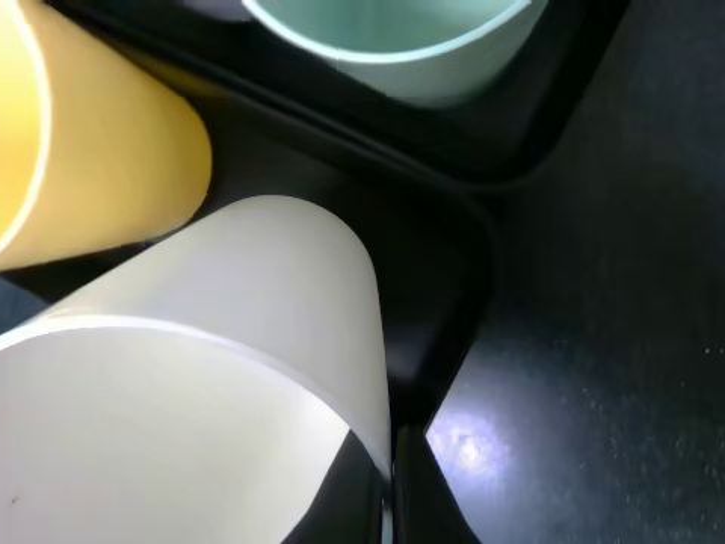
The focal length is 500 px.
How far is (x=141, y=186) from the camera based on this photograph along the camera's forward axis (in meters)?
0.14

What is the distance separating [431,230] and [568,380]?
67mm

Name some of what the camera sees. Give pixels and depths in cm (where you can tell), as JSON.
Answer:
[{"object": "yellow cup", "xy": [41, 151]}, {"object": "pale green cup", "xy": [387, 38], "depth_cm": 16.1}]

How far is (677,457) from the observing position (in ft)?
0.51

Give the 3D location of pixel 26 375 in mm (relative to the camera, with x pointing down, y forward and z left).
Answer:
(19, 91, 60)

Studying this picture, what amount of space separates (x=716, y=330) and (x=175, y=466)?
159mm

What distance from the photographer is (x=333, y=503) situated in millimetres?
69

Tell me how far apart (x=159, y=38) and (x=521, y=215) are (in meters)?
0.14

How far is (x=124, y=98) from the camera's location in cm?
13.0

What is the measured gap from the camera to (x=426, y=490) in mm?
72

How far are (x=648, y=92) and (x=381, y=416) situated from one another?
5.13 inches

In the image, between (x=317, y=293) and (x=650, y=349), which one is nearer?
(x=317, y=293)

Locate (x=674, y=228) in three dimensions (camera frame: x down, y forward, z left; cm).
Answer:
(-1.3, 14.8, -9.7)

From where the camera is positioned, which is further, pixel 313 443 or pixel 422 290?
pixel 422 290

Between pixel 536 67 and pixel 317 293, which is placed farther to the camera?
pixel 536 67

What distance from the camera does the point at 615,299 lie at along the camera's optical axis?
0.15m

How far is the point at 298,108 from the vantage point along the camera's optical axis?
0.568 feet

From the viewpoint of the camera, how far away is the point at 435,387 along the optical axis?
0.555 ft
